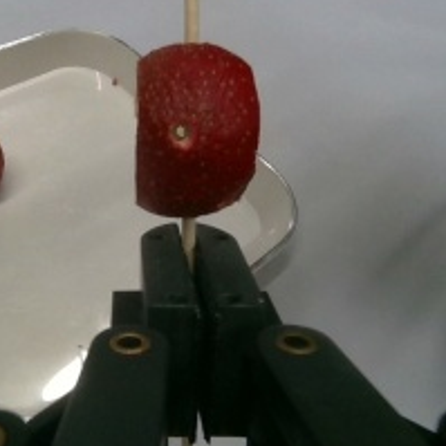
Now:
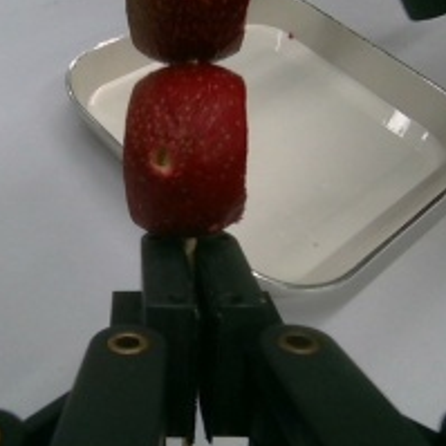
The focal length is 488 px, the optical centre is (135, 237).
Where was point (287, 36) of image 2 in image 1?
[111, 83]
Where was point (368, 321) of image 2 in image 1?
out of view
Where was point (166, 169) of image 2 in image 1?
moved
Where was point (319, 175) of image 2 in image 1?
[106, 256]
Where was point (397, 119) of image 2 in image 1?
hidden
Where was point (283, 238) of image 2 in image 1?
[43, 340]
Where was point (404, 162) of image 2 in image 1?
hidden
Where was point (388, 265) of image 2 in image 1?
hidden
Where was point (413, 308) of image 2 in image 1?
hidden
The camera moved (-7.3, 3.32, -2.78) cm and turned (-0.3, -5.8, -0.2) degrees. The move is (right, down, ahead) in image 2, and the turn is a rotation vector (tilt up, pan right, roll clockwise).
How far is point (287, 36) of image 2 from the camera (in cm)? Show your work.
Match in image 1: (111, 83)
Lens distortion: small
Corrected for the turn = (111, 83) rotated by (0.3, 5.8, 0.2) degrees = (161, 80)
Disparity in x = 161 − 287 = -126 px
Pixels from centre = 161 − 135 = 26 px
Depth = (focal length × move right − pixels from centre × move ahead) / disparity = (488 × (-7.3) − 26 × (-2.78)) / (-126) = (-3562.4 − (-72.28)) / (-126) = -3490.12 / (-126) = 27.7 cm
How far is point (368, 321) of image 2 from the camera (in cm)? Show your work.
Match in image 1: out of view, so can't triangulate
Depth ≈ 17.8 cm
